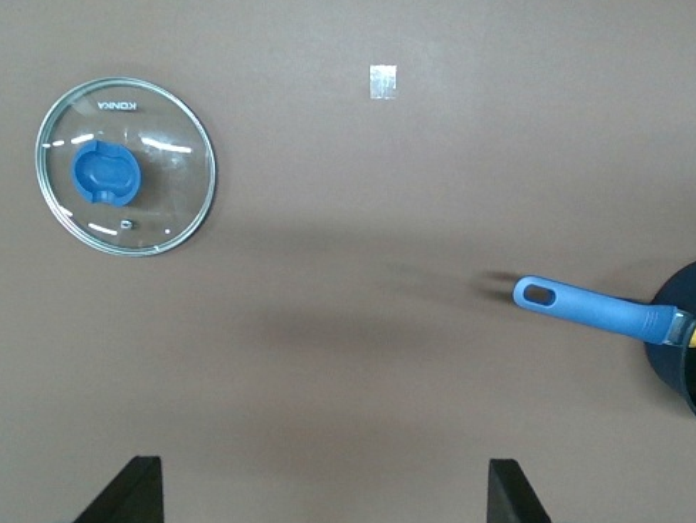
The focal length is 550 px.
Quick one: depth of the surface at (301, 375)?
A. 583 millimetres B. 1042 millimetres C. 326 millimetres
A.

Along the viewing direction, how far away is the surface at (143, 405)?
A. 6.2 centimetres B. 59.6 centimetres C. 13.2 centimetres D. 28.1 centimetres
B.

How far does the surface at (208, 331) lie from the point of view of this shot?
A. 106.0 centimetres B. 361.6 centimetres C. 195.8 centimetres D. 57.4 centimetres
D.

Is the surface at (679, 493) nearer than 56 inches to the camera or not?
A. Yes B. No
A.

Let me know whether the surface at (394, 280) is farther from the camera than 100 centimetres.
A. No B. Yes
A.

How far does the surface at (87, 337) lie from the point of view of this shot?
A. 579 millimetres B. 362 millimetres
A.

